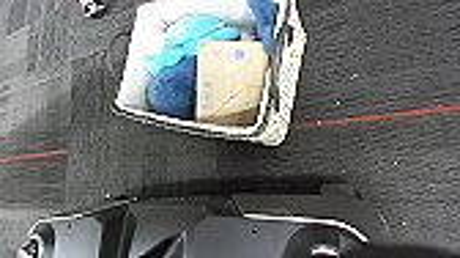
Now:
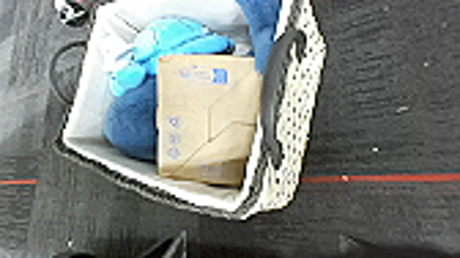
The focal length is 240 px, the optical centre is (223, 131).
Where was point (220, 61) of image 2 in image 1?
[240, 44]
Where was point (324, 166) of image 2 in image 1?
[305, 116]
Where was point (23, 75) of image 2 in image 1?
[43, 62]
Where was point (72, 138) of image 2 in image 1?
[123, 104]
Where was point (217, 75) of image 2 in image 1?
[238, 54]
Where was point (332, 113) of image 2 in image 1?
[310, 81]
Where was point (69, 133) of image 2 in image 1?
[121, 99]
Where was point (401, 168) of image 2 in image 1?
[353, 114]
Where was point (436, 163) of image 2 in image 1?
[373, 109]
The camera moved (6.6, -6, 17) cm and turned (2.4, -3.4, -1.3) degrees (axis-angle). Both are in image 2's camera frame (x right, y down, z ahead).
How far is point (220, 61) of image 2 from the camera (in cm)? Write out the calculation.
Same point in image 1: (240, 44)
Lens distortion: small
Corrected for the turn = (240, 44) rotated by (-2.4, 3.4, 1.3) degrees = (256, 55)
Shift in x = 256 − 220 = 36 px
Pixels from centre = 256 − 223 = 33 px
Depth = (focal length × move right − pixels from centre × move ahead) ÷ shift = (240 × 6.6 − 33 × 17) ÷ 36 = (1584 − 561) ÷ 36 = 1023 ÷ 36 = 28.4 cm
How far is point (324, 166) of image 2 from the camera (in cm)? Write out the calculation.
Same point in image 1: (305, 116)
Lens distortion: small
Corrected for the turn = (305, 116) rotated by (-2.4, 3.4, 1.3) degrees = (321, 128)
Shift in y = 128 − 166 = -38 px
Pixels from centre = 128 − 131 = -3 px
Depth = (focal length × move down − pixels from centre × move ahead) ÷ shift = (240 × (-6) − (-3) × 17) ÷ (-38) = (-1440 − (-51)) ÷ (-38) = -1389 ÷ (-38) = 36.6 cm
